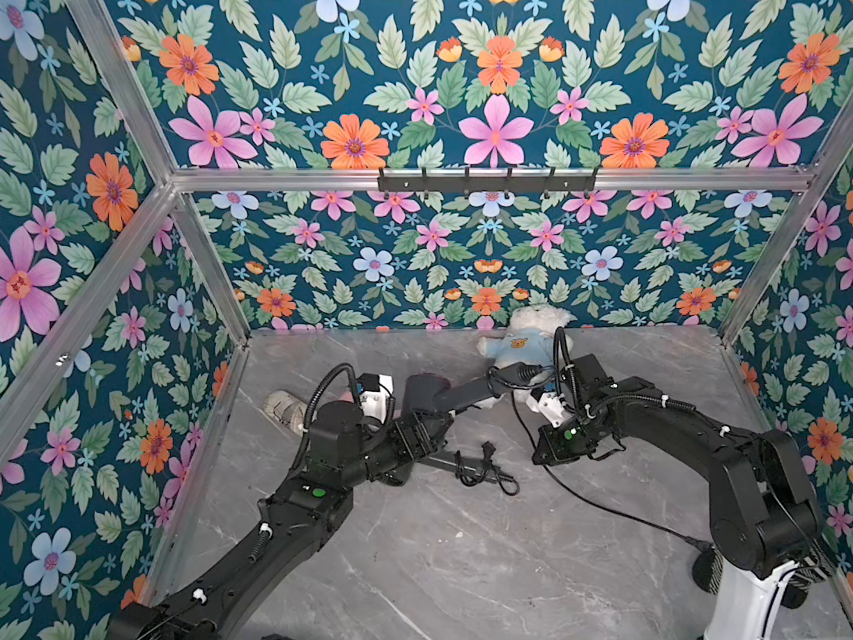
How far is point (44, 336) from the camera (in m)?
0.685
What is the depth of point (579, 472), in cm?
99.1
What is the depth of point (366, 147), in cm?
91.9
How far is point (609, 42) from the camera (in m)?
0.788
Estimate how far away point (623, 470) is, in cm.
99.4
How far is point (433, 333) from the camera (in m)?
1.246
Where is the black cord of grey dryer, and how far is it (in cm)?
(509, 485), 96.1 cm
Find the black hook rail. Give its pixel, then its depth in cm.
(466, 185), 92.2 cm
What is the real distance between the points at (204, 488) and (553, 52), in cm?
98.5
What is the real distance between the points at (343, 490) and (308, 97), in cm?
65.0
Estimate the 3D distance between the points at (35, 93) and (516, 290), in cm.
87.6
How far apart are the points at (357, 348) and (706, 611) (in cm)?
86.0
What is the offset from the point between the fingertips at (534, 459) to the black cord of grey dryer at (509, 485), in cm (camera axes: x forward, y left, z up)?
1.8, 4.5, -5.1
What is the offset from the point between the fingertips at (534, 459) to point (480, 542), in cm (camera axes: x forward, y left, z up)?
-3.5, 10.1, -14.1
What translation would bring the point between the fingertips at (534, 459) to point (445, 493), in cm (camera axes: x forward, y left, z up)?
2.1, 16.4, -6.8
